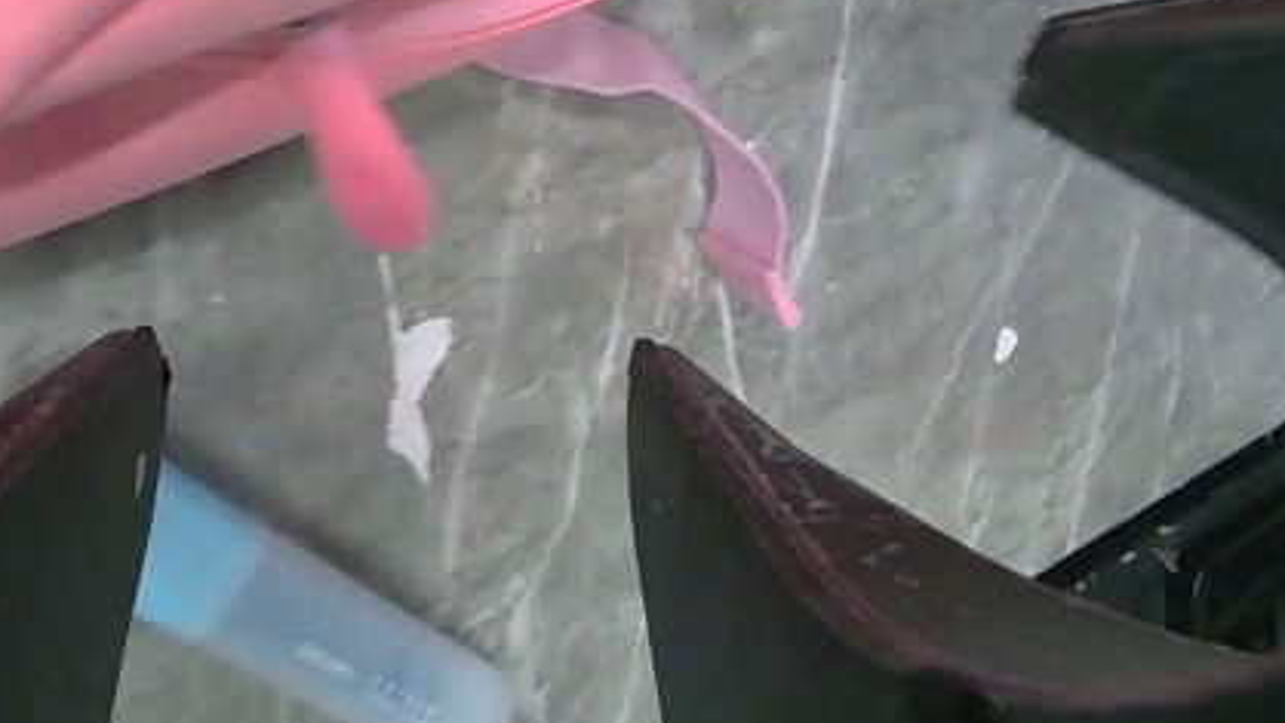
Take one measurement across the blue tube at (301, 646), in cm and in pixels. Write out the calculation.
True size ≈ 2.4 cm
Edge pixels: (273, 690), (348, 574)
Apparent size = sqrt((348 - 273)^2 + (690 - 574)^2) = 138 px
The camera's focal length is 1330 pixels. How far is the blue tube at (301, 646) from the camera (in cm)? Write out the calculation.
Depth = focal length * true size / apparent size = 1330 * 2.4 / 138 = 23.1 cm
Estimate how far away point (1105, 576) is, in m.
0.386
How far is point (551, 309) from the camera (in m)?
0.272
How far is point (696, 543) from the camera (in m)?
0.106
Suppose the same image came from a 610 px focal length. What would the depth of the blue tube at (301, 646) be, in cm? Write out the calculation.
Depth = focal length * true size / apparent size = 610 * 2.4 / 138 = 10.6 cm
